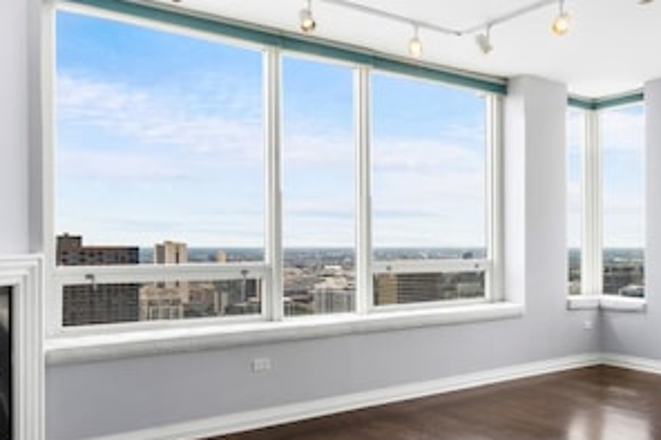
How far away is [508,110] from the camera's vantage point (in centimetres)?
579

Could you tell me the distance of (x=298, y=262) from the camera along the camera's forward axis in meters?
4.87

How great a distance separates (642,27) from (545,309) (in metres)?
2.69

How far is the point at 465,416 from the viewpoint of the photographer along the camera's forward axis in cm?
438

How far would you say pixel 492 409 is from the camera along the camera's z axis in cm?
451

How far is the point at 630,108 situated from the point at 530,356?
275cm

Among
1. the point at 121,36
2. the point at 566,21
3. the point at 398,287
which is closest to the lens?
the point at 566,21

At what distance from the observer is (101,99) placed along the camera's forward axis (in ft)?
14.3

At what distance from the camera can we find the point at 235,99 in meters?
4.73

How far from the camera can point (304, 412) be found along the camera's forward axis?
15.0 ft

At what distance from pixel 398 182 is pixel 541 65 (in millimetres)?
1619

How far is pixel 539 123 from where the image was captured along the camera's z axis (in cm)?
567

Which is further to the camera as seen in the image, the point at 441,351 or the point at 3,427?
the point at 441,351

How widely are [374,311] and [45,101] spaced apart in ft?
8.57

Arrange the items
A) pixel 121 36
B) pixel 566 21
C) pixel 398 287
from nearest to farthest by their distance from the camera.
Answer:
pixel 566 21 → pixel 121 36 → pixel 398 287

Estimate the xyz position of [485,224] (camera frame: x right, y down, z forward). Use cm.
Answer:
(149, 5, 579)

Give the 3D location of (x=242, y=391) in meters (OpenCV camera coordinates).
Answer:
(-0.54, 1.15, 4.38)

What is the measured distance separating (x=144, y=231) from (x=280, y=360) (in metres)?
1.22

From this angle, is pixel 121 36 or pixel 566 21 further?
pixel 121 36

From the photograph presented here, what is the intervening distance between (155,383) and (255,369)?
624mm

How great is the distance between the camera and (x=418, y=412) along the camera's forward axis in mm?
4577

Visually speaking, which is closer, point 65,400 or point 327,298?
point 65,400

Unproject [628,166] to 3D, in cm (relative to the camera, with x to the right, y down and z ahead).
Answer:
(304, -55, 596)
